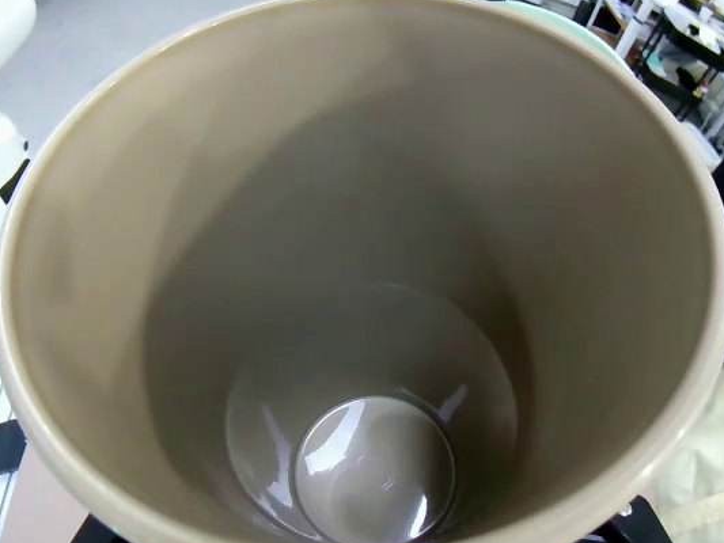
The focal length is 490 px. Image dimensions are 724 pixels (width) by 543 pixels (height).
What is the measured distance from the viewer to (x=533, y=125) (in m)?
0.073

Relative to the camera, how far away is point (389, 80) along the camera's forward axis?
0.259ft

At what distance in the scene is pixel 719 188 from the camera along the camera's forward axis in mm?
1669

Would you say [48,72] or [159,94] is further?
[48,72]

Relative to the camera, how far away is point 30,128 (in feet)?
5.662

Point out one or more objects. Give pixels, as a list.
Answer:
- brown tumbler (360, 291)

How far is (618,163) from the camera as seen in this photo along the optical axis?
0.205 feet

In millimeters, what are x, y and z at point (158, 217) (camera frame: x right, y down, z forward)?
(-33, -9, 74)

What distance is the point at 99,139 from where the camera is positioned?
0.203ft

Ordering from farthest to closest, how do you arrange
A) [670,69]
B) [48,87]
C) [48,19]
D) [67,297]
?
[48,19] > [670,69] > [48,87] > [67,297]

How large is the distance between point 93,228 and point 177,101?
0.078 ft

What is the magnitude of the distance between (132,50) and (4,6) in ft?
6.880

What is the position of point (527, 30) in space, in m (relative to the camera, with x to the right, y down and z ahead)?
(0.025, -0.037, 0.066)

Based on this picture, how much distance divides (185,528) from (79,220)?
0.045 meters

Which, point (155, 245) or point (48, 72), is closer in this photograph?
point (155, 245)

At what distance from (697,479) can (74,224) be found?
0.580m

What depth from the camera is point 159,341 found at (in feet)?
0.254

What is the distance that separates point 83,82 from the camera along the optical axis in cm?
192.5
